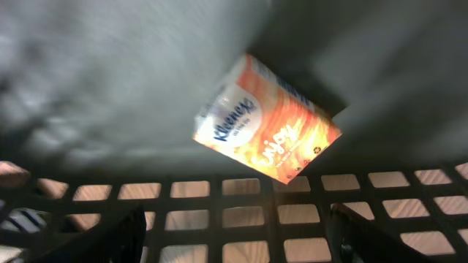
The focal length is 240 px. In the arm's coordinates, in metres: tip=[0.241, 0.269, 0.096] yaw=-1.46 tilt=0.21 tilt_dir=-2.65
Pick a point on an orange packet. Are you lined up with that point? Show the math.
Orange packet: at (260, 124)
Spot straight below the gripper: (228, 155)
Offset right in the image ≈ 0.016 m
Offset up in the image ≈ 0.016 m
Image right, in the arm's axes = (cos(yaw), sin(yaw)) = (cos(-1.46), sin(-1.46)) = (0.111, -0.994)
Image up, in the arm's axes = (-sin(yaw), cos(yaw)) = (0.994, 0.111)
Move = offset right × image right + offset up × image up = 0.016 × (0.111, -0.994) + 0.016 × (0.994, 0.111) = (0.018, -0.014) m
Goal = tip + move = (0.241, 0.269) + (0.018, -0.014) = (0.259, 0.255) m
Distance to move = √(0.018² + (-0.014)²) = 0.023 m
Lined up (within 0.02 m)? 0.023 ≥ 0.02, so no
